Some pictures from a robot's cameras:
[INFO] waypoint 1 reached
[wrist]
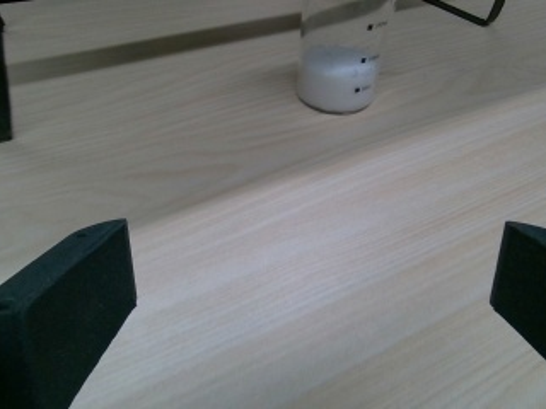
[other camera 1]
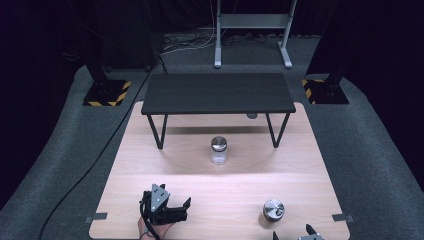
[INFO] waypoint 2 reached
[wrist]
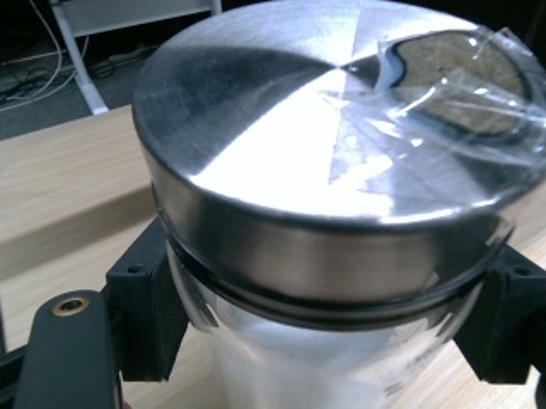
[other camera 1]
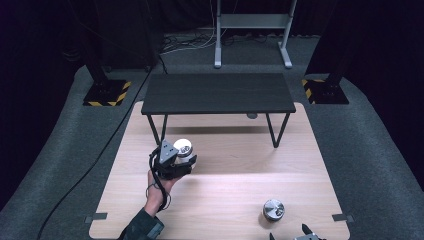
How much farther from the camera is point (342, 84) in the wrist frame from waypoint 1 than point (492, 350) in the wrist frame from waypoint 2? 23.1cm
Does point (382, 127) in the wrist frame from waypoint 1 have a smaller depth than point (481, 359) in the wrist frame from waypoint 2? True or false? false
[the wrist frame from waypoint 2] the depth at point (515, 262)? approx. 7.4cm
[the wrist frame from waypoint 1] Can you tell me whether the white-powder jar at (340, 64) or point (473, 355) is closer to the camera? point (473, 355)
